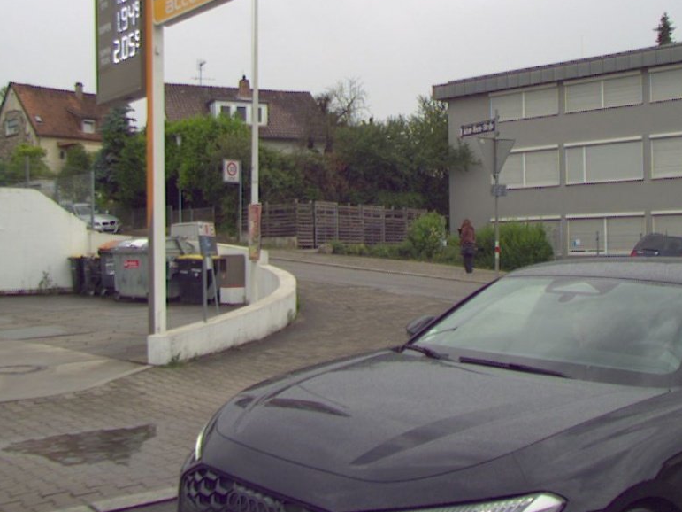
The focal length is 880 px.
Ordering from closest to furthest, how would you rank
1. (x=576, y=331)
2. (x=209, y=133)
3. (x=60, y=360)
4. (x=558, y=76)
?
(x=576, y=331)
(x=60, y=360)
(x=209, y=133)
(x=558, y=76)

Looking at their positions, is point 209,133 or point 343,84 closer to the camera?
point 209,133

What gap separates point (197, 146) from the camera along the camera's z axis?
37.4m

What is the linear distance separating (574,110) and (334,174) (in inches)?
453

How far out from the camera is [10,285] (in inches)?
931

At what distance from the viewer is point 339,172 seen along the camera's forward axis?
139 feet

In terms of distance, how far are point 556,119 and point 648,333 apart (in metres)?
37.7

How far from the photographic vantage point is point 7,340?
1275 cm

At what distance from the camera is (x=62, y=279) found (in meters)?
24.6

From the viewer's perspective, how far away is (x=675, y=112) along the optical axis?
37.6 metres

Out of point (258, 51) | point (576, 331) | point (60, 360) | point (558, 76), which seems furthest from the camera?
point (558, 76)

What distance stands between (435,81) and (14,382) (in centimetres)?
3798

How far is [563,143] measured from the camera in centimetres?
4090

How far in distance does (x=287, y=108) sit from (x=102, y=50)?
1701 inches

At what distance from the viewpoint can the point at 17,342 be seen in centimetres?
1231

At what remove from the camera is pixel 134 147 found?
132ft

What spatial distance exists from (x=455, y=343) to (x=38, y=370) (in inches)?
259

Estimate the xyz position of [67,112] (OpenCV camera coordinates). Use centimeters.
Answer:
(-2270, -1145, 7240)

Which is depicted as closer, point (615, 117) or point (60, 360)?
point (60, 360)

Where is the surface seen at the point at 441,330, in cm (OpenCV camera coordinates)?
(51, 37, 449)

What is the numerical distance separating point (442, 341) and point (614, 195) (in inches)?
1444

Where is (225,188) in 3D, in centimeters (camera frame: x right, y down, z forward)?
(-492, -275, 3703)

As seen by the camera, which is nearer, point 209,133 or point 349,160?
point 209,133
